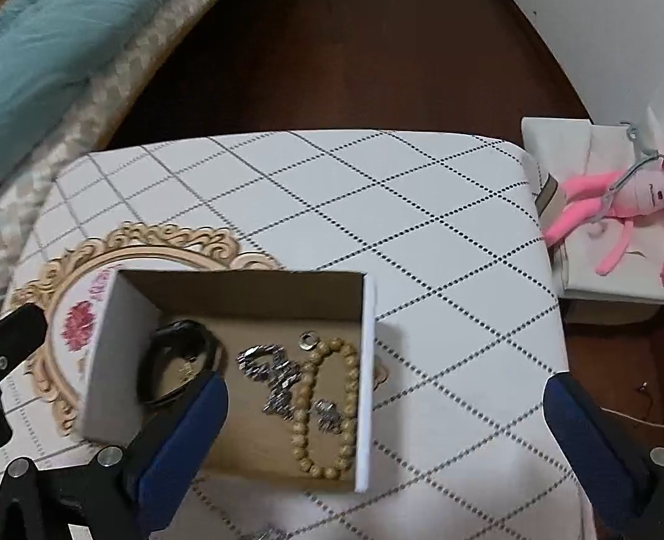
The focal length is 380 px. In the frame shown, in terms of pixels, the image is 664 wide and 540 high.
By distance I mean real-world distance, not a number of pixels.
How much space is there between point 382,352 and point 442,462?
8.9 cm

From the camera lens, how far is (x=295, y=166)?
0.358 m

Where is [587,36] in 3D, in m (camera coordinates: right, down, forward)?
(0.730, -0.706, 0.783)

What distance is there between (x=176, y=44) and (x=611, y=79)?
1.116 meters

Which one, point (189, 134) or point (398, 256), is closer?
point (398, 256)

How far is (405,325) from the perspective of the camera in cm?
27.4

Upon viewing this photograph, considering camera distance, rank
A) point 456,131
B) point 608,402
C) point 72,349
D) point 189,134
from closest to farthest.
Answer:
point 72,349
point 608,402
point 456,131
point 189,134

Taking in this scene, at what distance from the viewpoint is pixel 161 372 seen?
10.76 inches

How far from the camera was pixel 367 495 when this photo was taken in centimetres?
22.0

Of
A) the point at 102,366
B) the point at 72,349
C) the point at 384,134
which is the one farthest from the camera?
the point at 384,134

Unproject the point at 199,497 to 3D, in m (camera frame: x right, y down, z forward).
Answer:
(-0.101, 0.162, 0.228)

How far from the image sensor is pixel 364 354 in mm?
194

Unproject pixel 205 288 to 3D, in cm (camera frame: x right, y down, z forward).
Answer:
(-8.7, 1.3, 25.1)

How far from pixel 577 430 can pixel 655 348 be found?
0.846m

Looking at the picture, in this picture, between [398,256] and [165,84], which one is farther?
[165,84]

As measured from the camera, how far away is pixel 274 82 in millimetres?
1170

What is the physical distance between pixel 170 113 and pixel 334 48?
0.634 m

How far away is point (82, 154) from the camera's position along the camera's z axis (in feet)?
1.573

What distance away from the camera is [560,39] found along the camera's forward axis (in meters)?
0.956

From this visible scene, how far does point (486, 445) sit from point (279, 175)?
291mm

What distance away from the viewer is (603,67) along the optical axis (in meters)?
0.741

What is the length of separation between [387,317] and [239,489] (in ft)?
0.549

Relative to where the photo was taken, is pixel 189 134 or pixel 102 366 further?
pixel 189 134
